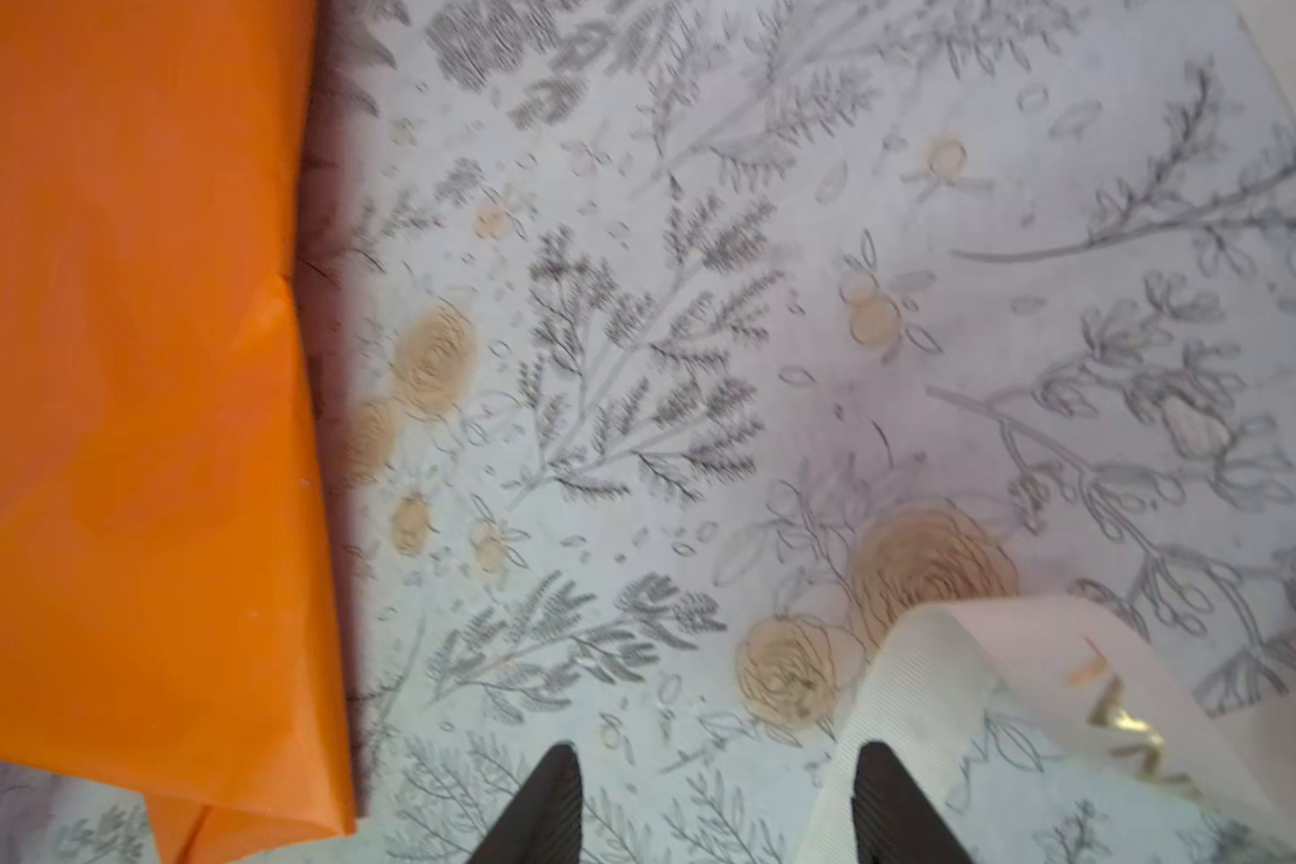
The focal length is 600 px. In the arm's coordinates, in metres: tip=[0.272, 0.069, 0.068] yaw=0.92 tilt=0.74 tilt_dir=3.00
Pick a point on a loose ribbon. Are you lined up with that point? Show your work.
Loose ribbon: at (917, 658)
Going straight down, the gripper lands at: (813, 689)
Gap right in the picture ≈ 0.026 m
Gap up in the picture ≈ 0.009 m
Picture right, in the arm's axes = (cos(yaw), sin(yaw)) = (cos(0.92), sin(0.92)) = (0.606, 0.796)
Picture up, in the arm's axes = (-sin(yaw), cos(yaw)) = (-0.796, 0.606)
Move = gap right × picture right + gap up × picture up = 0.026 × (0.606, 0.796) + 0.009 × (-0.796, 0.606) = (0.009, 0.026) m
Target = tip + move = (0.272, 0.069) + (0.009, 0.026) = (0.281, 0.095) m
Distance to move = √(0.009² + 0.026²) = 0.028 m
Lined up (within 0.02 m)? 0.028 ≥ 0.02, so no
